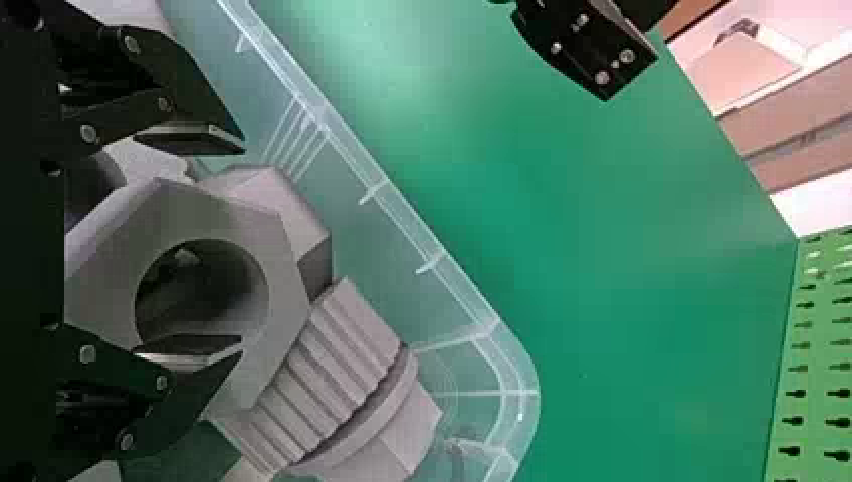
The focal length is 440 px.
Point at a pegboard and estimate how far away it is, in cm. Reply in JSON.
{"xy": [808, 456], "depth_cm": 55.5}
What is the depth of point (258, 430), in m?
0.204
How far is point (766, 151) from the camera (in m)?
1.588
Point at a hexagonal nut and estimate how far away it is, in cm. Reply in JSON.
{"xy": [262, 185], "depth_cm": 23.5}
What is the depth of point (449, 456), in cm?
23.7
